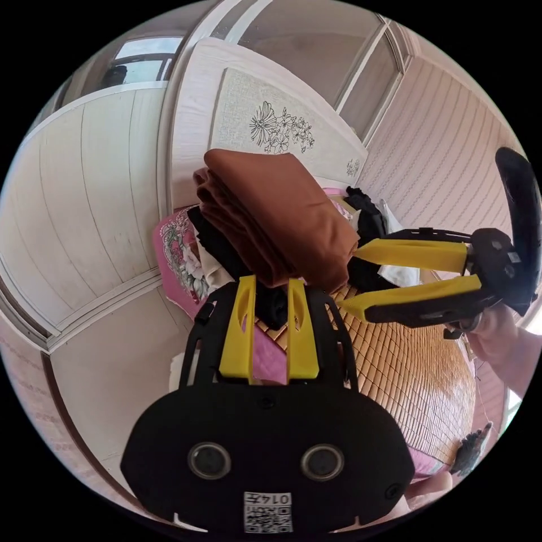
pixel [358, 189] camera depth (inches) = 48.1
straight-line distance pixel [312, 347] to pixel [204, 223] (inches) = 11.5
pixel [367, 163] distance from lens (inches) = 46.3
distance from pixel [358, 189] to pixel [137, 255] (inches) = 67.0
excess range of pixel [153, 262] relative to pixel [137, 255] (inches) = 3.6
